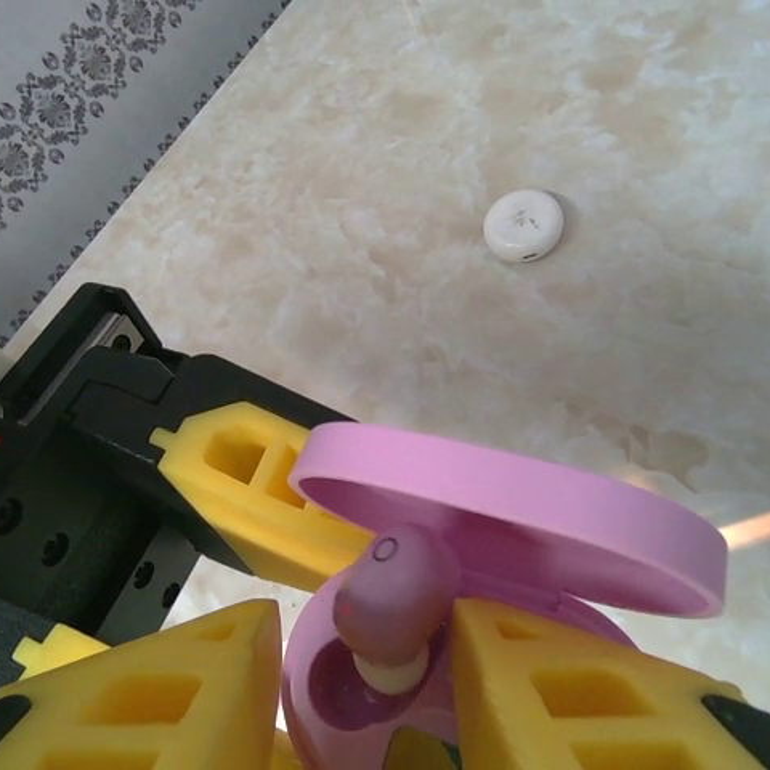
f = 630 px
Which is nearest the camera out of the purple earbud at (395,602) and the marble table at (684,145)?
The purple earbud
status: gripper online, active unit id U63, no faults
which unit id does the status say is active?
the active unit id is U63.
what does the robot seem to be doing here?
it seems to be putting an earbud into its open case or taking it out.
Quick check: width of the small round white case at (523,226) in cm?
4.9 centimeters
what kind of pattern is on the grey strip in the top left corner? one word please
floral
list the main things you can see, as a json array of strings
["yellow gripper fingers", "black robot parts", "open pink case", "earbud", "round white object", "marbled surface", "patterned grey strip"]
